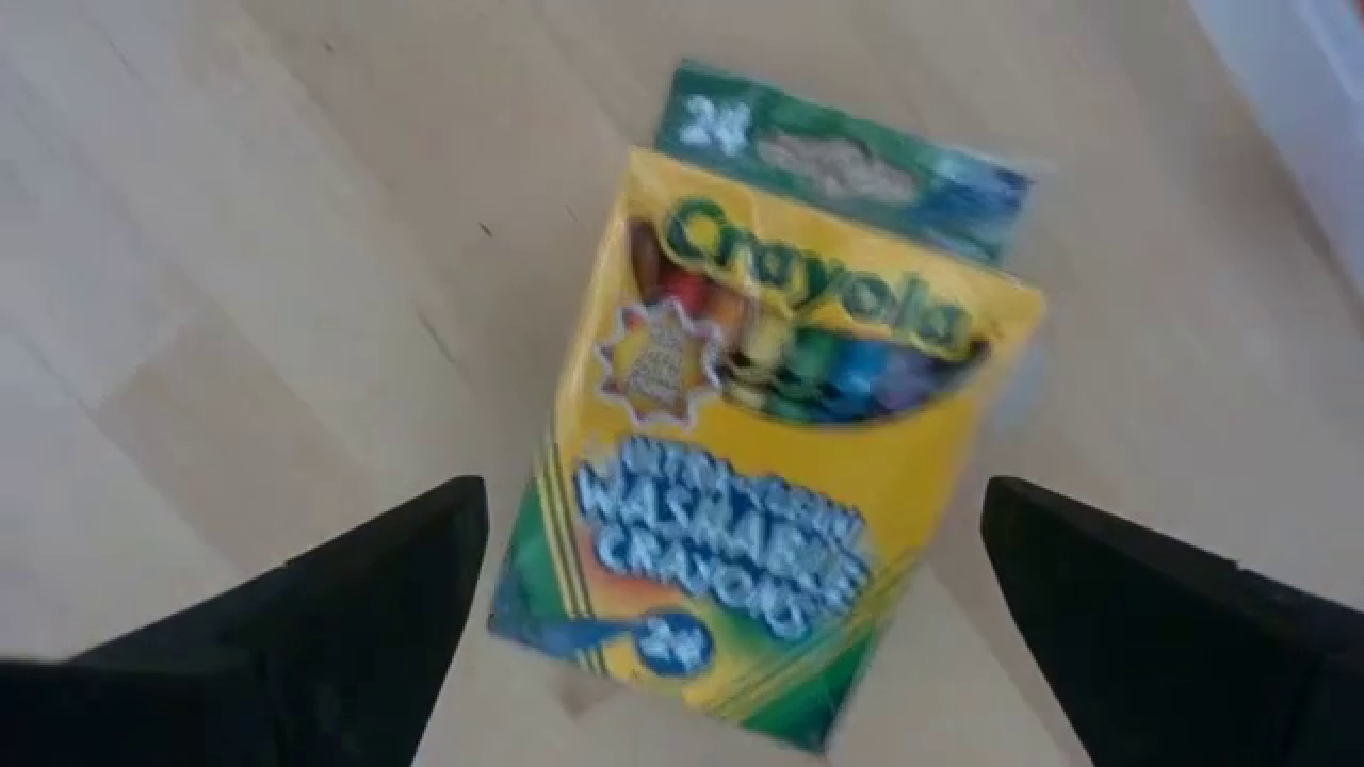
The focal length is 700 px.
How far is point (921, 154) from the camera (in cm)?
12.5
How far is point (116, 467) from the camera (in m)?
0.167
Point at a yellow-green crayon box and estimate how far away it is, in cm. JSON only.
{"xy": [770, 427], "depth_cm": 11.7}
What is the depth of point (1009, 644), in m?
0.153
